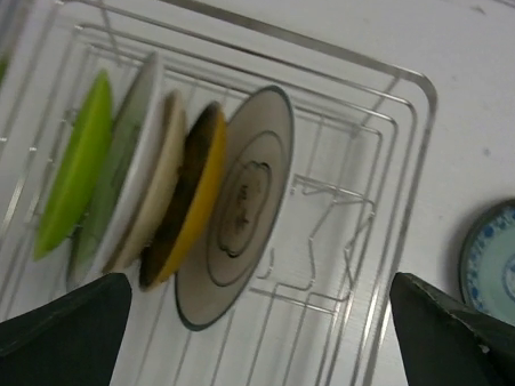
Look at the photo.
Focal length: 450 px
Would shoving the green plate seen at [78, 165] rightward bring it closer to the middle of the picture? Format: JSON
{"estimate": "yes"}

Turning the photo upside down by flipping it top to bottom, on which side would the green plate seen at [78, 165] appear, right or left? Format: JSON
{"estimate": "left"}

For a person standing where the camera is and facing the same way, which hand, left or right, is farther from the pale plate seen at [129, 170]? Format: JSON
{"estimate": "right"}

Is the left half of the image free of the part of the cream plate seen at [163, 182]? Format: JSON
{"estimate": "no"}

